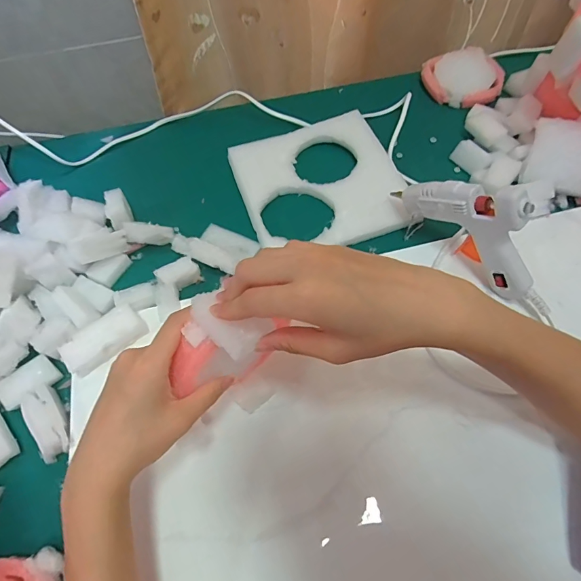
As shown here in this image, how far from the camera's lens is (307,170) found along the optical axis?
0.47 meters

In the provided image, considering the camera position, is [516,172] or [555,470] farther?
[516,172]

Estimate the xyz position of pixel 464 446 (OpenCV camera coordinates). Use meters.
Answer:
(0.139, 0.125, 0.320)

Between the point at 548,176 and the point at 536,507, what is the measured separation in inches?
12.67

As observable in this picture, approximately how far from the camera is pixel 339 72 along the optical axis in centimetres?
59.8

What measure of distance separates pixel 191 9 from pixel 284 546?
65.2 centimetres

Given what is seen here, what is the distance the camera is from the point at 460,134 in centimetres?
50.0

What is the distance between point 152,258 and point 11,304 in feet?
0.45

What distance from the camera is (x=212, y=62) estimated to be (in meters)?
0.62

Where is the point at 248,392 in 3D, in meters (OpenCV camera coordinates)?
(-0.037, 0.088, 0.345)

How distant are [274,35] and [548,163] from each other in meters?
0.41

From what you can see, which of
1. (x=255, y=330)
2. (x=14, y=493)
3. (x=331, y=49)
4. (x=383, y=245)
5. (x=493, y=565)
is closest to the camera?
(x=255, y=330)

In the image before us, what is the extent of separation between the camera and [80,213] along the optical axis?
425 millimetres

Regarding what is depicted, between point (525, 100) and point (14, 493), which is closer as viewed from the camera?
point (14, 493)

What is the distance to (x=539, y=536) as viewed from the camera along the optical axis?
288 millimetres

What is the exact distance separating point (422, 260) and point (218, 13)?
1.532 feet

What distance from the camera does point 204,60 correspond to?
61.5cm

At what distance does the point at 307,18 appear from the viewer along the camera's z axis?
0.54 meters

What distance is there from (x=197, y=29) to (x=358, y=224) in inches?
15.72

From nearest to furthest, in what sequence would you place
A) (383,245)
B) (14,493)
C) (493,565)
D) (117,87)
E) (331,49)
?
(493,565)
(14,493)
(383,245)
(331,49)
(117,87)

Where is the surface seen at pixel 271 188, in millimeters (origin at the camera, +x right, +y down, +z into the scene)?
(-23, -119, 465)

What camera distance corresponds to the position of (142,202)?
565mm

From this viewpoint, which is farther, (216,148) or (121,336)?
(216,148)
